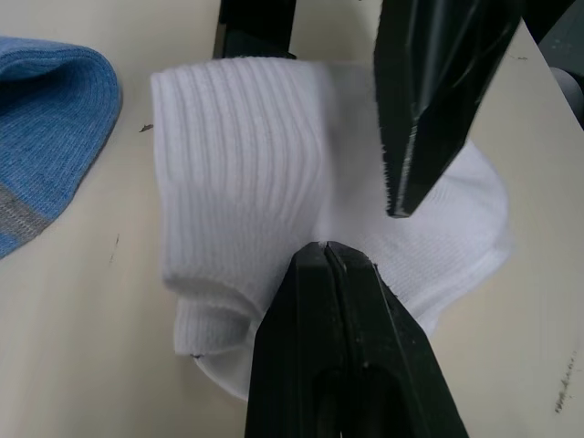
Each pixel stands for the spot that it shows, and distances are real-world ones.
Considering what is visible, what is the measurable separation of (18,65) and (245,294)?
10.5 cm

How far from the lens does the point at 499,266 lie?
10.0cm

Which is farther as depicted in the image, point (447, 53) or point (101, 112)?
point (101, 112)

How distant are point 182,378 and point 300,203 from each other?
0.05 metres

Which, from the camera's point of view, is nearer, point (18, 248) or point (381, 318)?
point (381, 318)

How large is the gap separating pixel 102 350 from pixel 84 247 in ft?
0.11

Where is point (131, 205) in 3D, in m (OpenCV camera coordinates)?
(-0.054, -0.005, 0.119)

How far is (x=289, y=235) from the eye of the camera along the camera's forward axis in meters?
0.08

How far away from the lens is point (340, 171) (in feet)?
0.32

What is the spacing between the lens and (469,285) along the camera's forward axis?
0.10m

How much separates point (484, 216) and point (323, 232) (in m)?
0.05

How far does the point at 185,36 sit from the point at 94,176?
3.04 inches

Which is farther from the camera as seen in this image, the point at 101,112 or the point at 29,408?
the point at 101,112

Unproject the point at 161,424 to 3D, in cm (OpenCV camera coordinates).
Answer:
(-3.3, 5.1, 8.8)

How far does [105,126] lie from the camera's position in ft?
0.43

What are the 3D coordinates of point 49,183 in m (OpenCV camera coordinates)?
(-0.080, -0.012, 0.116)

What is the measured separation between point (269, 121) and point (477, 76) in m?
0.04

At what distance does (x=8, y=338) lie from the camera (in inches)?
3.93

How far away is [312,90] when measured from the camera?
0.10m

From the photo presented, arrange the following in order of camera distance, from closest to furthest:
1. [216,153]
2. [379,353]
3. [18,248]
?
[379,353]
[216,153]
[18,248]

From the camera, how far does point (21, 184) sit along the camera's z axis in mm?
113

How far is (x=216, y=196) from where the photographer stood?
76 mm

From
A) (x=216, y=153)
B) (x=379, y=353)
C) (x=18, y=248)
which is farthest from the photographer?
(x=18, y=248)
